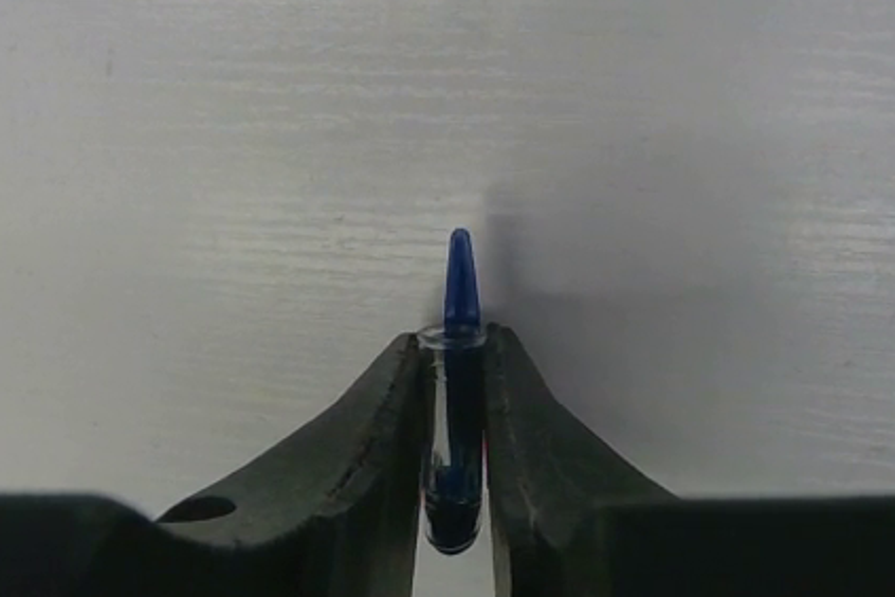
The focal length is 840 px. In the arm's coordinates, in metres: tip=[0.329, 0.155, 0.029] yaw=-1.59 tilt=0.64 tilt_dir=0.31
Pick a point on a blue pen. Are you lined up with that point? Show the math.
Blue pen: pixel (453, 466)
Spot straight below the gripper: (459, 341)
Error right in the picture ~ 0.005 m
Error up in the picture ~ -0.011 m
Picture right, in the arm's axes = (cos(yaw), sin(yaw)) = (cos(-1.59), sin(-1.59)) = (-0.019, -1.000)
Picture up, in the arm's axes = (-sin(yaw), cos(yaw)) = (1.000, -0.019)
Move = error right * picture right + error up * picture up = 0.005 * (-0.019, -1.000) + (-0.011) * (1.000, -0.019) = (-0.011, -0.005) m
Target = tip + move = (0.329, 0.155) + (-0.011, -0.005) = (0.318, 0.150) m
Length of the move = sqrt((-0.011)**2 + (-0.005)**2) = 0.012 m
Lined up (within 0.02 m)? 0.012 < 0.02, so yes
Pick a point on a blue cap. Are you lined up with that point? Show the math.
Blue cap: pixel (464, 297)
Spot straight below the gripper: (459, 341)
Error right in the picture ~ 0.004 m
Error up in the picture ~ 0.012 m
Picture right, in the arm's axes = (cos(yaw), sin(yaw)) = (cos(-1.59), sin(-1.59)) = (-0.019, -1.000)
Picture up, in the arm's axes = (-sin(yaw), cos(yaw)) = (1.000, -0.019)
Move = error right * picture right + error up * picture up = 0.004 * (-0.019, -1.000) + 0.012 * (1.000, -0.019) = (0.012, -0.004) m
Target = tip + move = (0.329, 0.155) + (0.012, -0.004) = (0.341, 0.151) m
Length of the move = sqrt(0.012**2 + (-0.004)**2) = 0.013 m
Lined up (within 0.02 m)? 0.013 < 0.02, so yes
